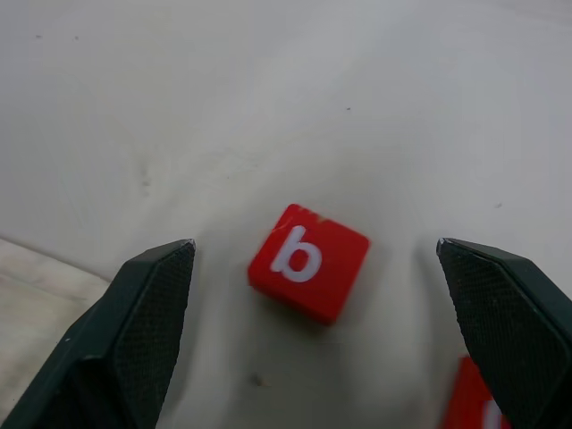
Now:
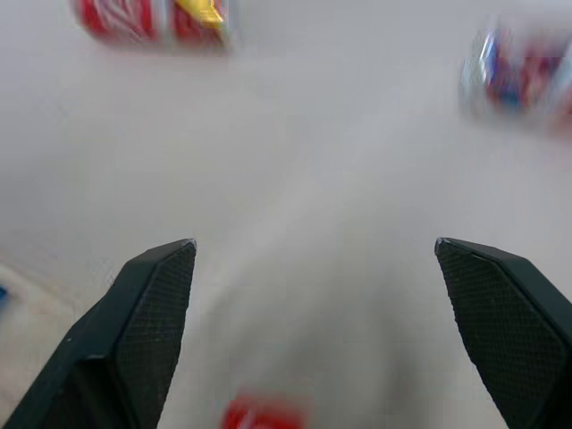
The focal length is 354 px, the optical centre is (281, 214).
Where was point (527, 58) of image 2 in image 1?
out of view
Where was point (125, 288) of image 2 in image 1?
on the gripper
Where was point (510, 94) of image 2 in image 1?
out of view
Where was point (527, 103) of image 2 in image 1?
out of view
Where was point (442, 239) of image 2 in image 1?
on the gripper
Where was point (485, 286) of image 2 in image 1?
on the gripper
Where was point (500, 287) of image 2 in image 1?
on the gripper
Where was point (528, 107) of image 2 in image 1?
out of view
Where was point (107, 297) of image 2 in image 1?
on the gripper
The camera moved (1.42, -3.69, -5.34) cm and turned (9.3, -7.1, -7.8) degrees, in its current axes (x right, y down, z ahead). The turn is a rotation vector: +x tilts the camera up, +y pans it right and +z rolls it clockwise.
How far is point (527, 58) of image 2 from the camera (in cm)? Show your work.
In image 1: out of view, so can't triangulate
Depth by eye ≈ 25.8 cm
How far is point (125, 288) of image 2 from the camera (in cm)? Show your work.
In image 1: it moves with the camera, so can't triangulate
Depth by eye ≈ 6.7 cm
